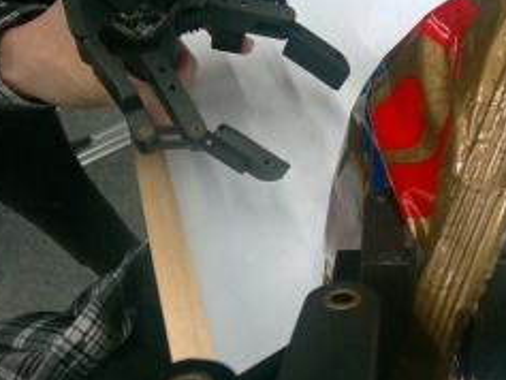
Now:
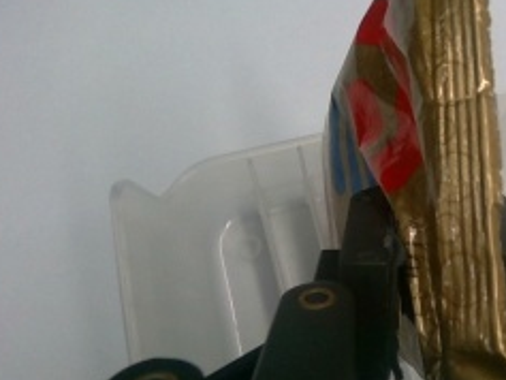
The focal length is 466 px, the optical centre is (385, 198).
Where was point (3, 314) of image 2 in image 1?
out of view
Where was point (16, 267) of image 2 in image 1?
out of view
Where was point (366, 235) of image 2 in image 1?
on the gripper
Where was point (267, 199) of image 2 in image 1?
out of view
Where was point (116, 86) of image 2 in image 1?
out of view
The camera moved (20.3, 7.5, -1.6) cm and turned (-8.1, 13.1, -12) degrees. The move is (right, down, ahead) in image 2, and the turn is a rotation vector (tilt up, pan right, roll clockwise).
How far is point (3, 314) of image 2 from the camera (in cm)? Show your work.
Match in image 1: out of view, so can't triangulate
Depth by eye ≈ 22.2 cm
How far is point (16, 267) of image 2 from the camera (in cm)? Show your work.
Match in image 1: out of view, so can't triangulate
Depth by eye ≈ 23.0 cm
